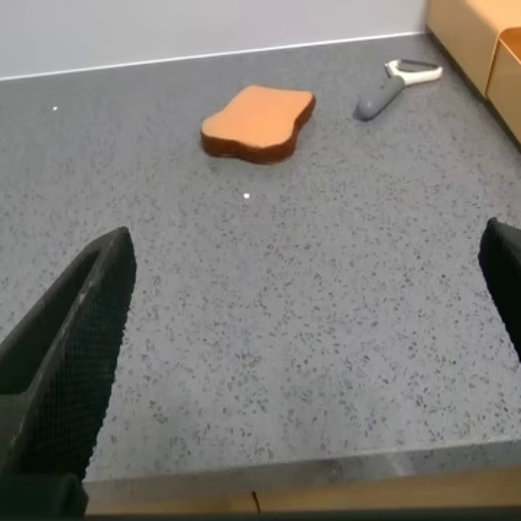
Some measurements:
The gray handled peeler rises 0.6 in from the countertop.
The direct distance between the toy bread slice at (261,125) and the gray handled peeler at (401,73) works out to 7.6 in.
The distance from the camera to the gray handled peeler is 21.0 in.
